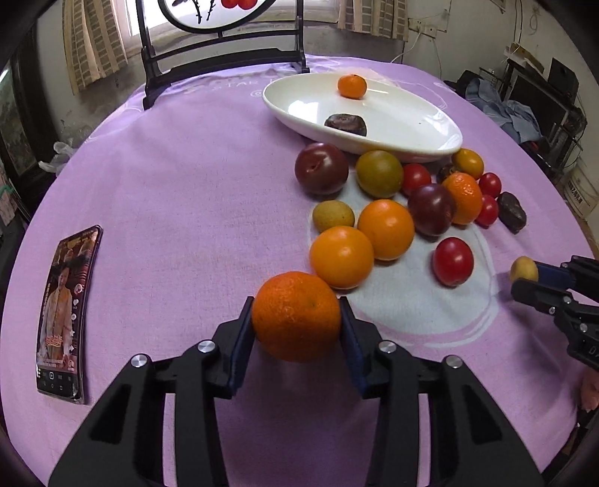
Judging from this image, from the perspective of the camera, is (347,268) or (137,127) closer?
(347,268)

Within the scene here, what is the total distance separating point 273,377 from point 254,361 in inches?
0.54

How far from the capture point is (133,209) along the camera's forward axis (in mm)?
172

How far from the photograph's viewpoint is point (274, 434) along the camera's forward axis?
8.8 cm

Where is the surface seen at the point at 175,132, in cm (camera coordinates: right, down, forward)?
(-15.9, -15.1, 24.7)

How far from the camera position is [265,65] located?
1.375 ft

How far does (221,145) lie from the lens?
22.3cm

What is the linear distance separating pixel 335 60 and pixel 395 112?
0.334m

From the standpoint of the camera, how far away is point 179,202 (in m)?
0.176

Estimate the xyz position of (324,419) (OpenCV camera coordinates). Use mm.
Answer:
(14, 88, 93)

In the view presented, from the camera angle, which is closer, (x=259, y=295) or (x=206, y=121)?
(x=259, y=295)

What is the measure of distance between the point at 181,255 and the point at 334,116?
0.188 m

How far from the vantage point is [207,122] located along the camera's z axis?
0.257 metres

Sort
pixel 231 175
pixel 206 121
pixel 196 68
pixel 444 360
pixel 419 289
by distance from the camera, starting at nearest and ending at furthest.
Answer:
pixel 444 360 → pixel 419 289 → pixel 231 175 → pixel 206 121 → pixel 196 68

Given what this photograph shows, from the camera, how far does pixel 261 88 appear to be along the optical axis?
32.3 centimetres

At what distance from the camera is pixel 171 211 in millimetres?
170

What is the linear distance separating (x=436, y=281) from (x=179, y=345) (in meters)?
0.169
